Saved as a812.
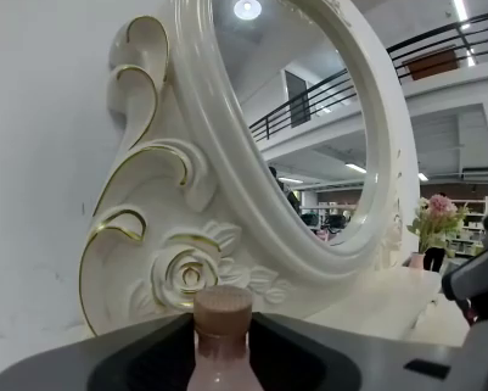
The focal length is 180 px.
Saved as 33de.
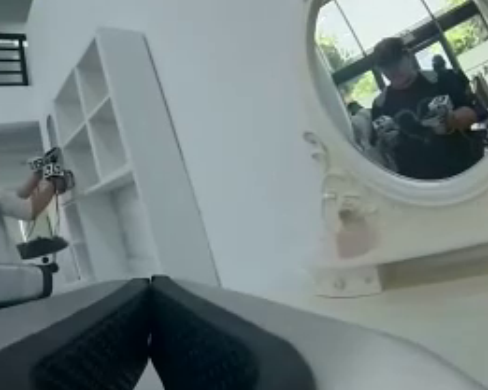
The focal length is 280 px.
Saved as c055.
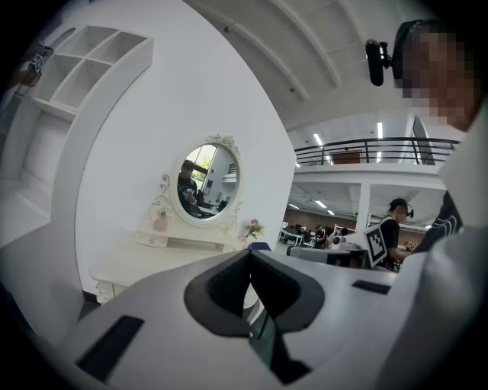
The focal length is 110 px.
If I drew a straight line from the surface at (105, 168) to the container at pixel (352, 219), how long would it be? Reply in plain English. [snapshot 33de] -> Around 96.1 cm, point to point.
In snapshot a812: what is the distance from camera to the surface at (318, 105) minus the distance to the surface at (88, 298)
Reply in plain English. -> Looks like 466.4 cm.
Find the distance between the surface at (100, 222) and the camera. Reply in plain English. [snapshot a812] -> It's roughly 10.6 cm from the lens.
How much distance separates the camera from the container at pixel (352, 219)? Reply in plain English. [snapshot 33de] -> Estimated at 78.0 cm.
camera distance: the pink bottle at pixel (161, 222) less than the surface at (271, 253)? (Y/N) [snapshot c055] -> N.
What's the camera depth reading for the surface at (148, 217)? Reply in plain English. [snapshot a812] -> Its depth is about 12.8 cm.
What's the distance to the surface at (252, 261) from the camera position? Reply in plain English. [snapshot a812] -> Maybe 17.8 cm.
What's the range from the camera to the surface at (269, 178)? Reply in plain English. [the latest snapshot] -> About 123.9 cm.
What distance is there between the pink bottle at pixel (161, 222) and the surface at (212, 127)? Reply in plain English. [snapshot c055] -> Somewhere around 74.1 cm.
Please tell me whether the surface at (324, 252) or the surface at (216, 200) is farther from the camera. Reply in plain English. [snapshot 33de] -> Farther: the surface at (216, 200)
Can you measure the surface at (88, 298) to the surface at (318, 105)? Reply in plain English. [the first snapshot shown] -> Roughly 570.7 cm.
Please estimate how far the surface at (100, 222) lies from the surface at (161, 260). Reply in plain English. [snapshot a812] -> 5.3 cm or so.
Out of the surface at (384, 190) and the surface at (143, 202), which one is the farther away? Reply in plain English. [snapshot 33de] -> It would be the surface at (143, 202).
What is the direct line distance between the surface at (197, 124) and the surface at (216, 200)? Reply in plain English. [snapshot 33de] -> Straight line: 30.6 cm.
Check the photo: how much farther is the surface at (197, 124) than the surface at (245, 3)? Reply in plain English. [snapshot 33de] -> 26.2 cm.
